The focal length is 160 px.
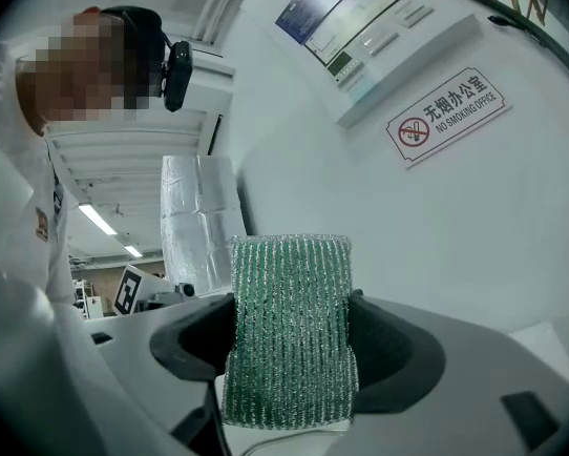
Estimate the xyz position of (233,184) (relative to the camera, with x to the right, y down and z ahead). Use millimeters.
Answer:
(-268, -226, 793)

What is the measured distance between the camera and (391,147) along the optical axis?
27.9cm

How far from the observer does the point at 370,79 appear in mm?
237

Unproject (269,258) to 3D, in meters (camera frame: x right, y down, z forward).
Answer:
(-0.009, 0.019, 0.096)

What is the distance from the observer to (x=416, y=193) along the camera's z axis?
25.3 centimetres

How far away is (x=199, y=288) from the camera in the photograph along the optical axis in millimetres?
537

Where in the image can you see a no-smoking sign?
(445, 116)

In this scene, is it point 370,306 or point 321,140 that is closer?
point 370,306

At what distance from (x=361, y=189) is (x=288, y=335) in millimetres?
361

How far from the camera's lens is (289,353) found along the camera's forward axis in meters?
0.080

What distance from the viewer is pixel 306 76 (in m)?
0.385

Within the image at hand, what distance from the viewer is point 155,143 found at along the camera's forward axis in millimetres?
1400

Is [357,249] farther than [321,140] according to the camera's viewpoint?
No

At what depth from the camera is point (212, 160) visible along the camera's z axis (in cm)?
77.7

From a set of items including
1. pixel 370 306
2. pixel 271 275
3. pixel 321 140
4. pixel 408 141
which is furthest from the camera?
pixel 321 140

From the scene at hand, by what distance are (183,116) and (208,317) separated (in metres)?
1.970

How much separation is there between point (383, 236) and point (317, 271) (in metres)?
0.302

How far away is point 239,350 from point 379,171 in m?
0.387
